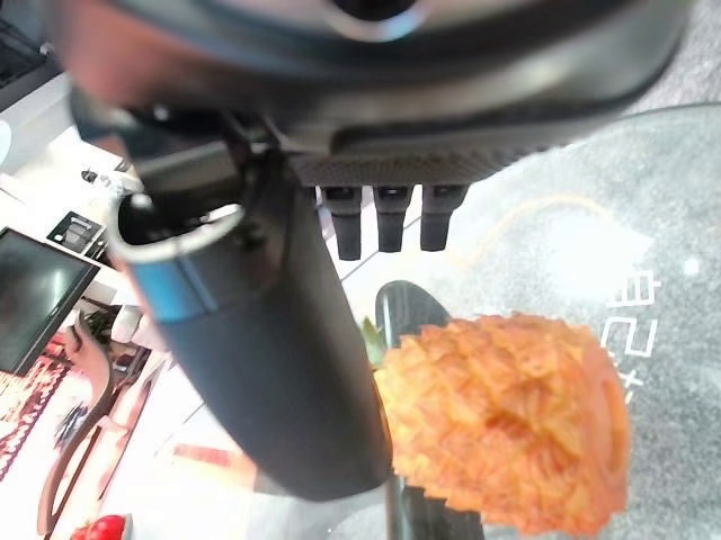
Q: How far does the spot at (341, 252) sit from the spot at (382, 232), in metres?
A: 0.022 m or so.
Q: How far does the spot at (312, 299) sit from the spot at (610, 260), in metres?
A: 0.194 m or so.
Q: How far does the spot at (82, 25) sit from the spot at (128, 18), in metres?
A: 0.007 m or so.
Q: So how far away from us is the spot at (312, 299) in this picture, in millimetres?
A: The camera is 60 mm from the spot at (312, 299).
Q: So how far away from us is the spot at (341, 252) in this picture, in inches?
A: Its depth is about 5.6 in.
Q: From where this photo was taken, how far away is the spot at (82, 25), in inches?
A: Roughly 1.7 in.
